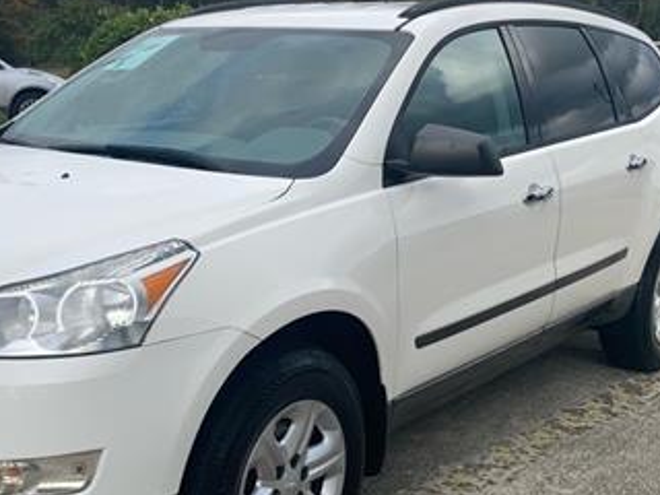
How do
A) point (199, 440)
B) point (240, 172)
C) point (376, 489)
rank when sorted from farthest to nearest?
point (376, 489)
point (240, 172)
point (199, 440)

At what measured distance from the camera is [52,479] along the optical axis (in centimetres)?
253

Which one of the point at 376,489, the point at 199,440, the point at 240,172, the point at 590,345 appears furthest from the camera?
the point at 590,345

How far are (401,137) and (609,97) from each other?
72.9 inches

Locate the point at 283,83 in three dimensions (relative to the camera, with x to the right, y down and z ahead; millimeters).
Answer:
(-165, -579, 3821)

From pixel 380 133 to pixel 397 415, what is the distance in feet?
3.02

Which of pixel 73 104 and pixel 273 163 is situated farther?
pixel 73 104

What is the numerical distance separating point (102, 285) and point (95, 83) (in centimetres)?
194

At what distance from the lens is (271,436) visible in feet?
9.77

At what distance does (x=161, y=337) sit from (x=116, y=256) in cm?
24

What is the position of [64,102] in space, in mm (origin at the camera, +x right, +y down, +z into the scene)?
(-1076, -591, 4333)

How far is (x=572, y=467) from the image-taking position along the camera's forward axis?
433 cm

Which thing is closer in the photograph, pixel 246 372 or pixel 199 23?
pixel 246 372

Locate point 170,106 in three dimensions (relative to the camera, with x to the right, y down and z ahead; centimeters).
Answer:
(-58, -51, 390)

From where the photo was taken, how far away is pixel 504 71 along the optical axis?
4332 millimetres

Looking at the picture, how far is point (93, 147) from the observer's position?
372 cm

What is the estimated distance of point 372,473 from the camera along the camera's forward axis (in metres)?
3.67

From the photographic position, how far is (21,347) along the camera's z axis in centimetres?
252

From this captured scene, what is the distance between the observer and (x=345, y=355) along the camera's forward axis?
3.38m

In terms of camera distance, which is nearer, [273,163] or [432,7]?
[273,163]

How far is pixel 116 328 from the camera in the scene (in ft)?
8.46

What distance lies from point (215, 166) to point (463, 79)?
1.14 metres

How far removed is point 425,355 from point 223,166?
37.3 inches
